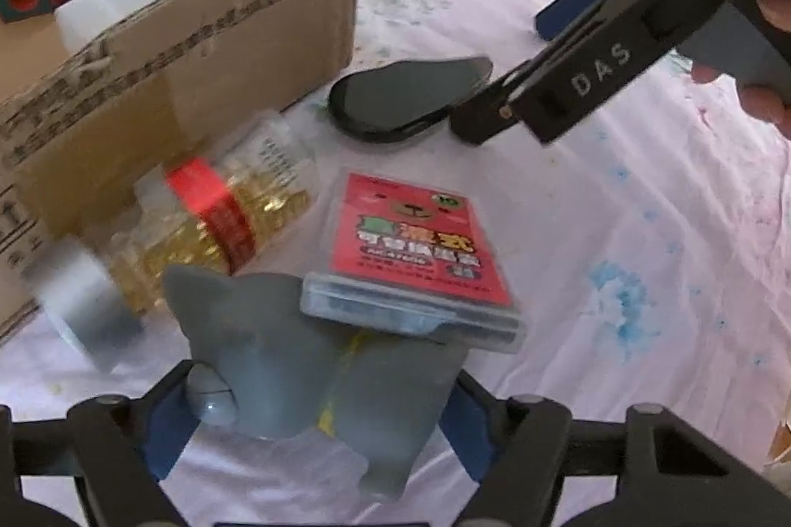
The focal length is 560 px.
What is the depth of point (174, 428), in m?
0.115
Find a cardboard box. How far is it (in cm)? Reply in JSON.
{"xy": [22, 144], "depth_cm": 12.9}
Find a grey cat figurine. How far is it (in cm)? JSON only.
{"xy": [275, 370], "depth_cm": 12.1}
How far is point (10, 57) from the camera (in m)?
0.227
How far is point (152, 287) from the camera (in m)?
0.142
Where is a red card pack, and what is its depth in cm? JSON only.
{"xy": [408, 255], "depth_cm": 13.6}
